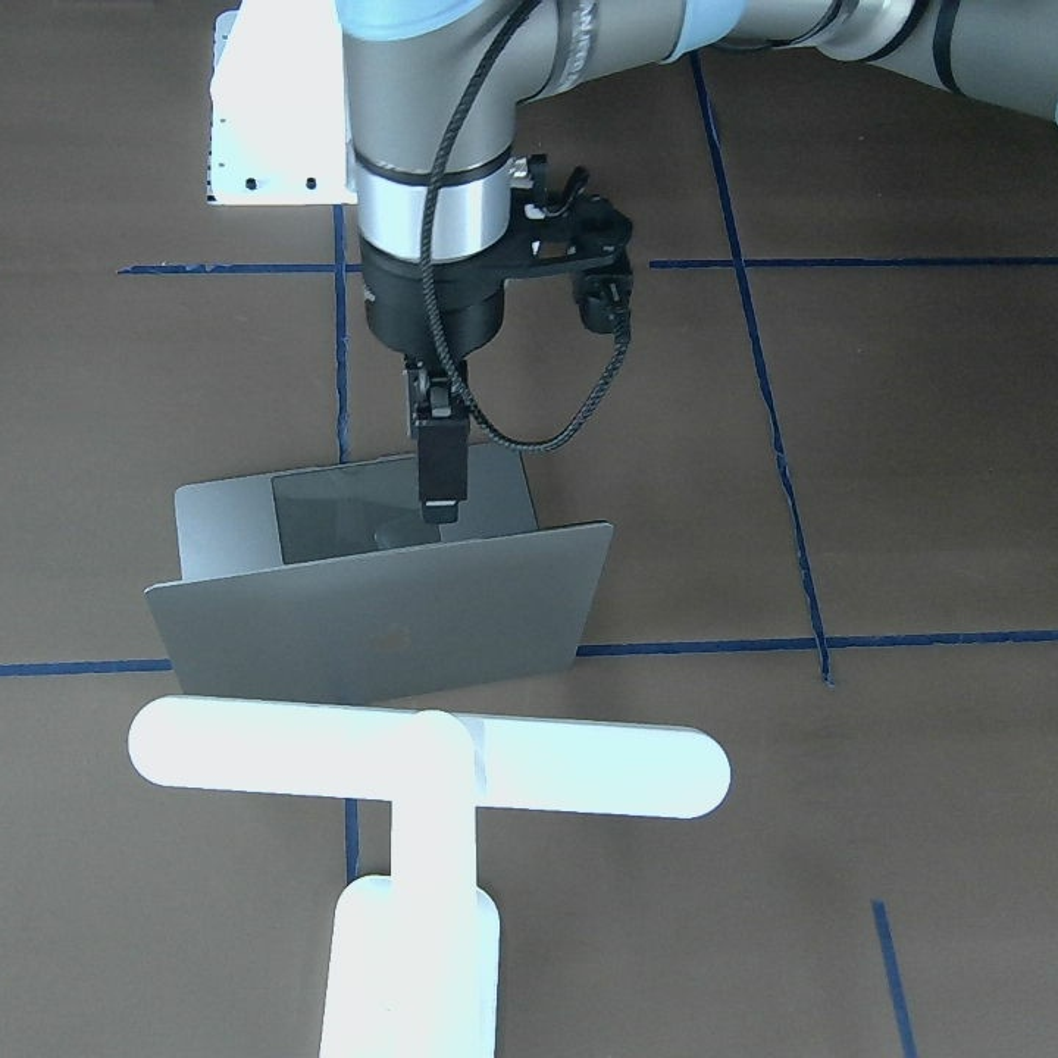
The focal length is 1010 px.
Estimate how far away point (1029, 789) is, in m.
0.815
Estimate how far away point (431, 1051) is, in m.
0.412
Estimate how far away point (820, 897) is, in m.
0.772
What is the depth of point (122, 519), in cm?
87.8
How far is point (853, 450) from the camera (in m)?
0.936
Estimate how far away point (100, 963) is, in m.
0.736
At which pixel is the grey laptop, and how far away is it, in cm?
(413, 576), 66.4 cm
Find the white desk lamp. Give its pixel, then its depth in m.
(413, 958), 0.422 m
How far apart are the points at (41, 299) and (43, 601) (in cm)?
31.1
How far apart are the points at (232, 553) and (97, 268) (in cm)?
34.0
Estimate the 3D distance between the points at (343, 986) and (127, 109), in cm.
88.1
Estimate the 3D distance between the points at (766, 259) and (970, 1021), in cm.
69.6
